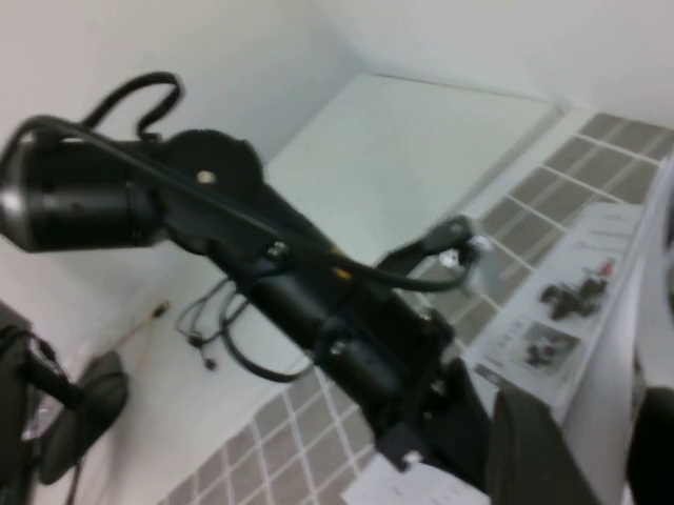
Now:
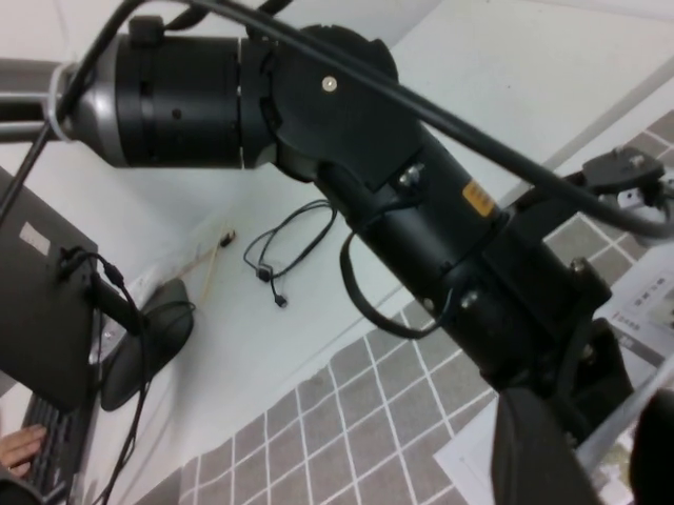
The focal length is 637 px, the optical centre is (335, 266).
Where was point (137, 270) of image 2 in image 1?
[72, 345]
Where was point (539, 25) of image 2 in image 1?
[430, 105]
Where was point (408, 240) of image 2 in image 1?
[287, 303]
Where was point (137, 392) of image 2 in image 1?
[73, 465]
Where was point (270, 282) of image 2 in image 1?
[200, 347]
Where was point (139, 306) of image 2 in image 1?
[75, 380]
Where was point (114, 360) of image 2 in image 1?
[52, 433]
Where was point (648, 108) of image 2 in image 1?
[512, 178]
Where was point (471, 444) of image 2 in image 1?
[372, 481]
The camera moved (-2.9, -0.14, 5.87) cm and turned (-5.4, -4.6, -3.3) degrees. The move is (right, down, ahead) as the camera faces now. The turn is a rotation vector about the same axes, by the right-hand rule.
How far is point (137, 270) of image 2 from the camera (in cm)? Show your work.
Match in image 1: (72, 345)
Lens distortion: small
Without the rotation = (72, 345) rotated by (5.4, 4.6, 3.3) degrees = (129, 270)
Disparity in x = 129 − 137 = -8 px, too small to triangulate
Estimated depth ≈ 106.8 cm
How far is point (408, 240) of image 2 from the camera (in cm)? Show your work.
Match in image 1: (287, 303)
Lens distortion: small
Without the rotation = (287, 303) rotated by (5.4, 4.6, 3.3) degrees = (338, 242)
Disparity in x = 338 − 408 = -70 px
Pixels from centre = 338 − 335 = 3 px
Depth = (focal length × move right − pixels from centre × move ahead) / disparity = (637 × (-2.9) − 3 × 5.87) / (-70) = (-1847.3 − 17.61) / (-70) = -1864.91 / (-70) = 26.6 cm
